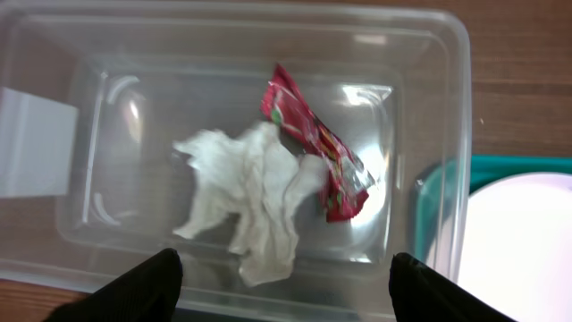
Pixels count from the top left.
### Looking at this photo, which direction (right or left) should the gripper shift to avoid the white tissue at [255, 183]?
right

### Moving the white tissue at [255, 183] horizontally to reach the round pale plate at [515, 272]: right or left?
right

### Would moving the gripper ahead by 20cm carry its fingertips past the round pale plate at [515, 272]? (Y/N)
Y

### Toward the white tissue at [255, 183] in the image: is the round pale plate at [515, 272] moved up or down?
up

